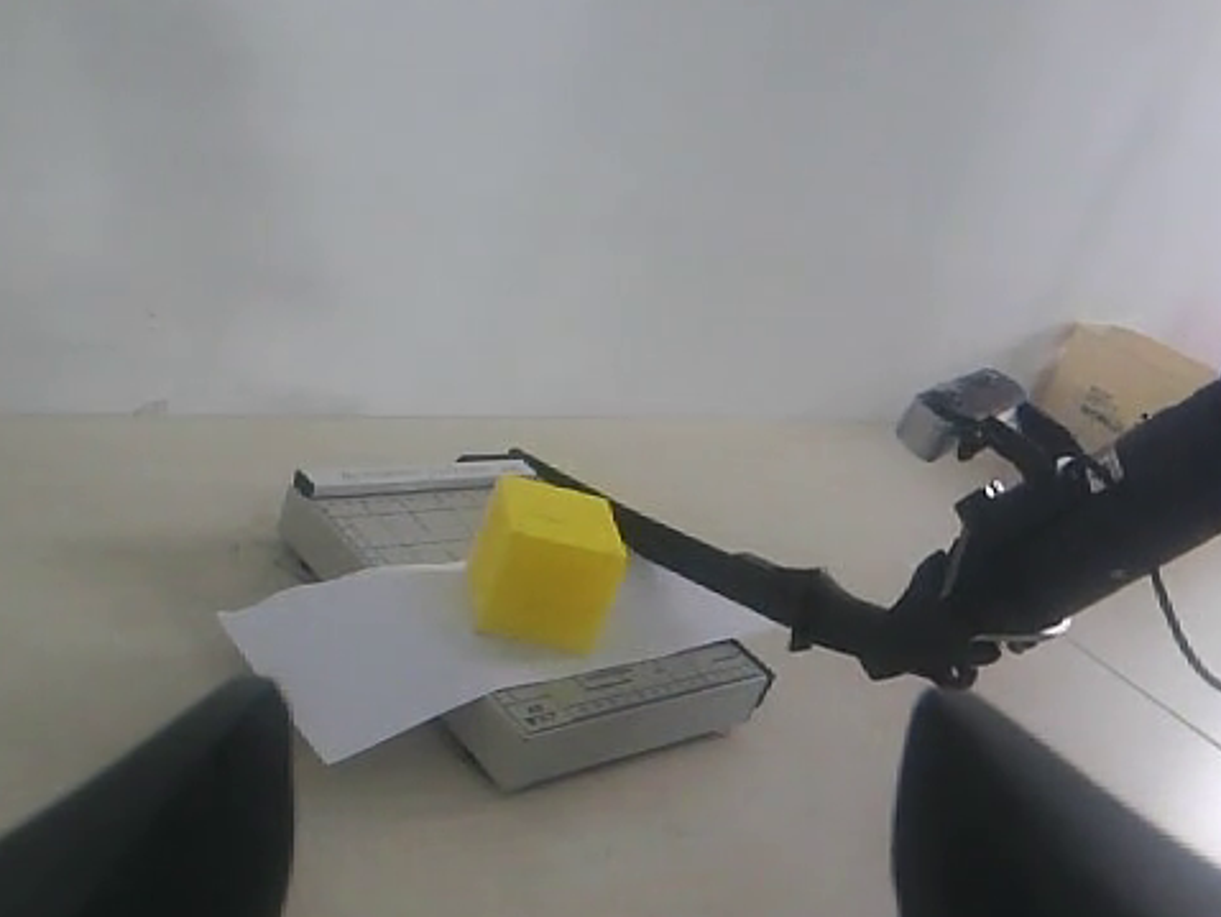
Which side of the image centre has room free of the paper at [374, 655], left or right?
right

Laying a cloth over one half of the frame, right or left, which half leaves the part of the paper at [374, 655] uncovered?
right

